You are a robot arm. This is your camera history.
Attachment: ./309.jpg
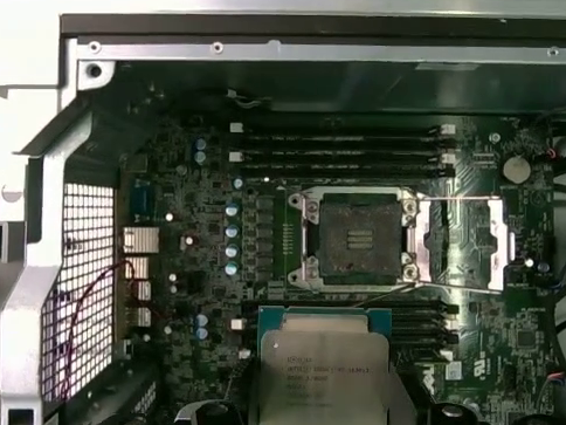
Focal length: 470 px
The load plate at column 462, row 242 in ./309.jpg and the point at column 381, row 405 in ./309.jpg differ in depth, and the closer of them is the point at column 381, row 405 in ./309.jpg.
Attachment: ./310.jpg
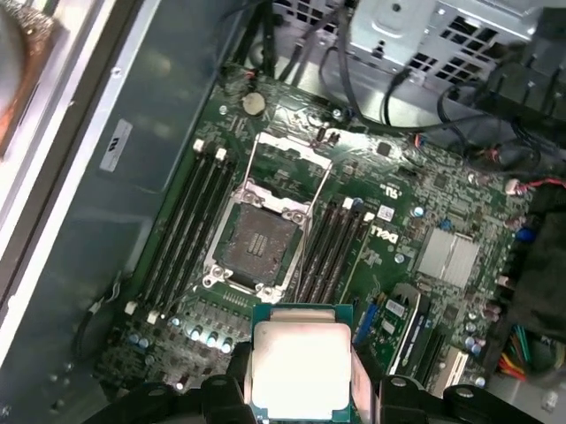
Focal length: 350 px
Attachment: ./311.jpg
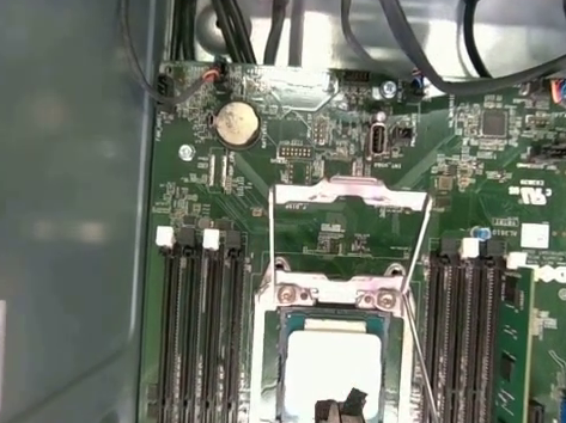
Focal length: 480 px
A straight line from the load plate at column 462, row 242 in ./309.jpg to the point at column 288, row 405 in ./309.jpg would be 0.223 meters long.
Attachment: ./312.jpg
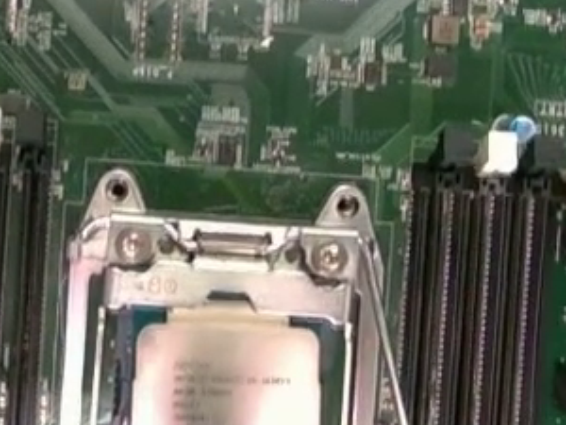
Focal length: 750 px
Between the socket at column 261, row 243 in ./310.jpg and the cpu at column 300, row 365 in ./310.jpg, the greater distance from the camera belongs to the socket.
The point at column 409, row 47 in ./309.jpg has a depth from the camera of 0.183 meters.
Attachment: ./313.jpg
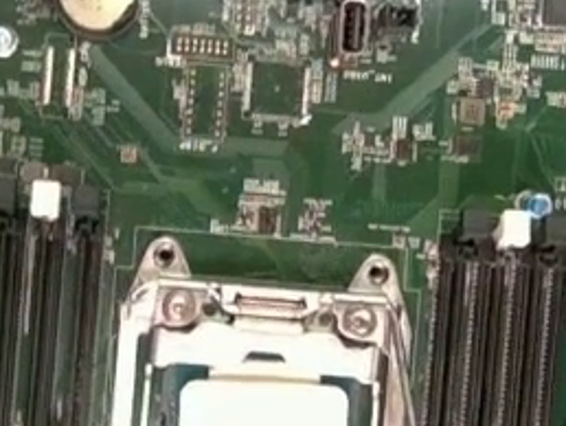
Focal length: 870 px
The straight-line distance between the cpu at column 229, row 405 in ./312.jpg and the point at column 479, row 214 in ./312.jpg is 0.076 meters.
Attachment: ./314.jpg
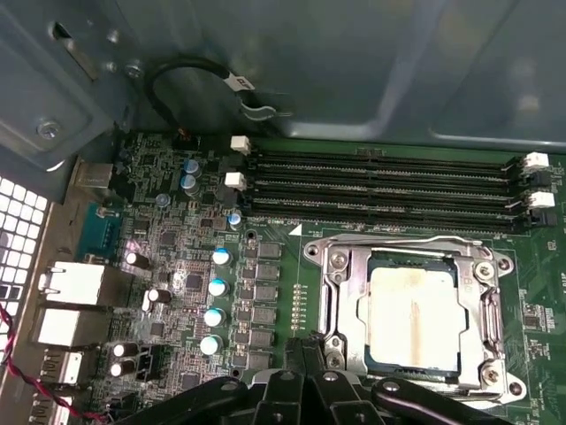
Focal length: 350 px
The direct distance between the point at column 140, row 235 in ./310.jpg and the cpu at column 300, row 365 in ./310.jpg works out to 0.203 meters.
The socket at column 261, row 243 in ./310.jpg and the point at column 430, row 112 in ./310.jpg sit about 0.202 meters from each other.
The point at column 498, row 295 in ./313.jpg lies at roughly 0.232 meters from the camera.
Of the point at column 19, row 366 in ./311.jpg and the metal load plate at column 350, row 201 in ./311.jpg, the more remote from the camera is the metal load plate at column 350, row 201 in ./311.jpg.
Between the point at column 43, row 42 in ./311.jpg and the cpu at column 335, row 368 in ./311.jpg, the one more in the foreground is the point at column 43, row 42 in ./311.jpg.
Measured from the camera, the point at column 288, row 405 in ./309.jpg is 0.156 meters away.
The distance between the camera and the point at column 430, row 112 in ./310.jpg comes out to 0.330 meters.
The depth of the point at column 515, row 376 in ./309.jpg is 0.330 meters.
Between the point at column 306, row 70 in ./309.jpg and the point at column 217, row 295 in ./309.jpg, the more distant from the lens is the point at column 217, row 295 in ./309.jpg.
